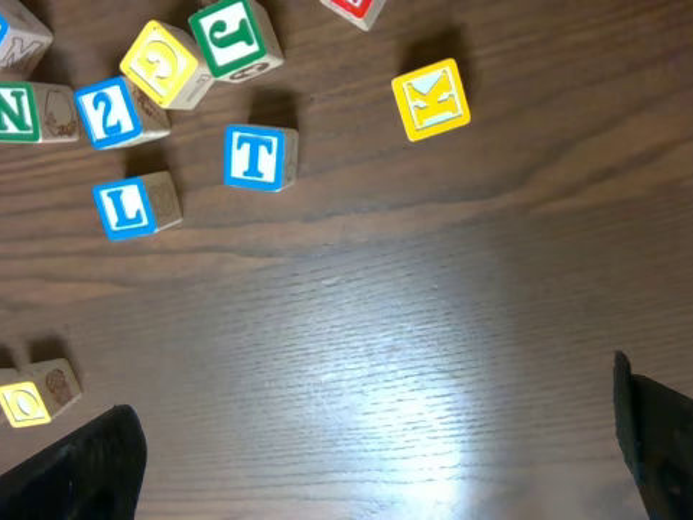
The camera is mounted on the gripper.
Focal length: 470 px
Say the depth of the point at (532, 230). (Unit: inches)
Around 10.1 in.
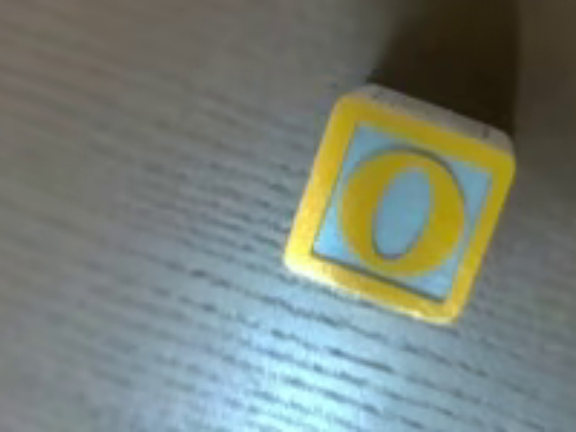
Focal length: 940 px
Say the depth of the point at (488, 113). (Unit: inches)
Around 6.7 in.
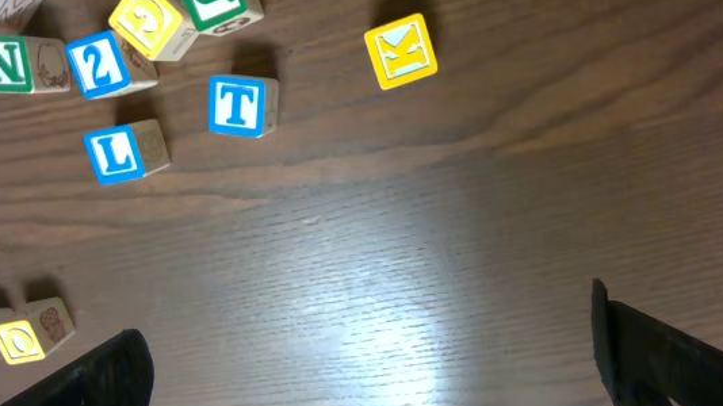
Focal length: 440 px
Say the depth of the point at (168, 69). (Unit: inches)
Around 10.2 in.
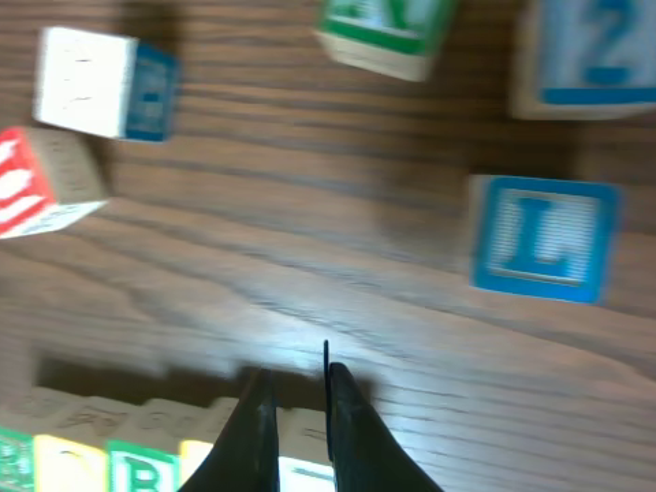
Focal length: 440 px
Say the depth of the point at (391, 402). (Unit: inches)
Around 6.4 in.
